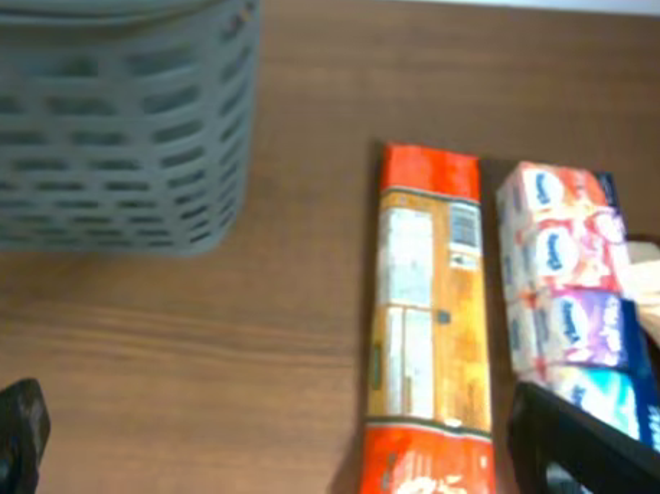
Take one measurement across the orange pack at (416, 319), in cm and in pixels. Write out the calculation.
Real size ~ 8.2 cm
Edge pixels: (375, 319), (484, 319)
Apparent size = 484 - 375 = 109 px
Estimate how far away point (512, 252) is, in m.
0.375
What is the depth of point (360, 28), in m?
0.513
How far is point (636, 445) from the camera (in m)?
0.067
